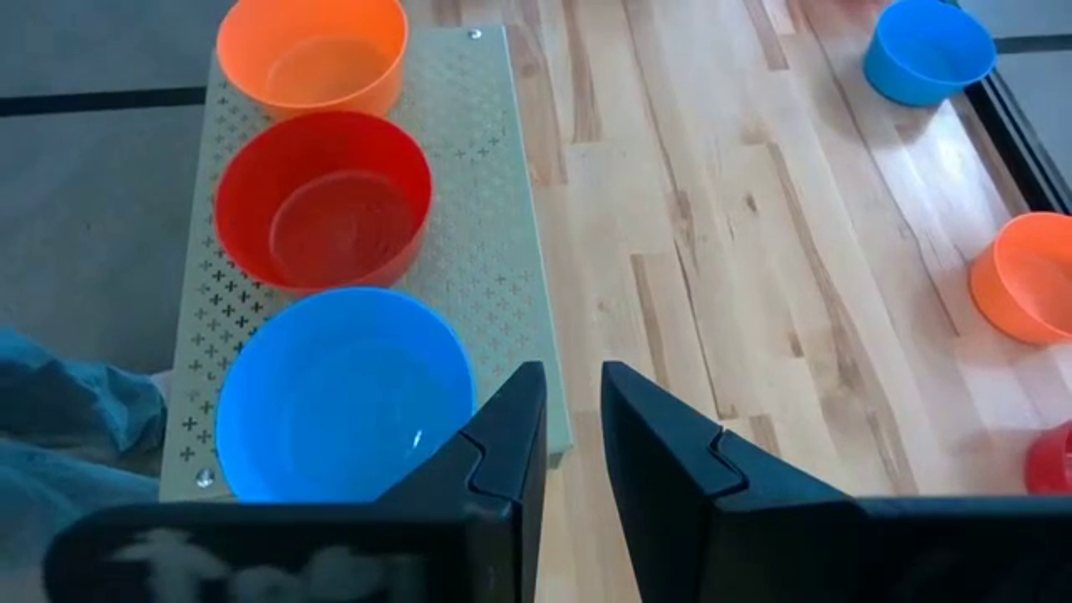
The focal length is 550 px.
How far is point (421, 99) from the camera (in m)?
0.39
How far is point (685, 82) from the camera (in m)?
0.58
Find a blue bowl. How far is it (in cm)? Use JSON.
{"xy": [347, 396], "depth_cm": 29.0}
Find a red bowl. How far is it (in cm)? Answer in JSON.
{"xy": [325, 185], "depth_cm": 34.8}
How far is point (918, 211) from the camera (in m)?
0.53
